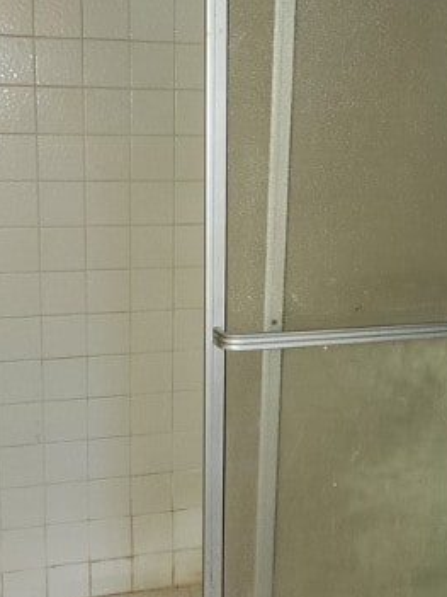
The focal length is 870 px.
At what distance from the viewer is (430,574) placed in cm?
164

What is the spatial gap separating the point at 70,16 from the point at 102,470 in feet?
3.81

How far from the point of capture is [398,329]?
147cm

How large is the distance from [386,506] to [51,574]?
3.74ft

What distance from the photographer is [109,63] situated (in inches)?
82.3

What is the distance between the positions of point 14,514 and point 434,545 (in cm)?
115

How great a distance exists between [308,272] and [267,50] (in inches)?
14.3

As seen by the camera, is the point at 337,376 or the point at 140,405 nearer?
the point at 337,376

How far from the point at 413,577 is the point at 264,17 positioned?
3.43ft

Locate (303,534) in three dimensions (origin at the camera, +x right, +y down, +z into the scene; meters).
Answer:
(0.14, 0.42, 1.54)

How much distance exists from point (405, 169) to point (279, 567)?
0.73 meters

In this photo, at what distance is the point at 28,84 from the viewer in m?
2.05

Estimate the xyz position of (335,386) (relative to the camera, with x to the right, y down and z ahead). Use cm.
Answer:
(19, 15, 149)

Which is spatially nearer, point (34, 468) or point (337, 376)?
point (337, 376)

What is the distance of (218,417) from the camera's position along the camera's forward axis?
1.44 meters

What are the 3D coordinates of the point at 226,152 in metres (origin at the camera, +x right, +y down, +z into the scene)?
(0.01, -0.23, 1.33)

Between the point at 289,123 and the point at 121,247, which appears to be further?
the point at 121,247

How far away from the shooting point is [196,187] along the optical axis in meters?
2.23

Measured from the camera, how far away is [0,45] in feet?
6.62

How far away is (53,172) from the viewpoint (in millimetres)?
2119

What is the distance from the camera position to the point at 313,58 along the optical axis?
134 cm
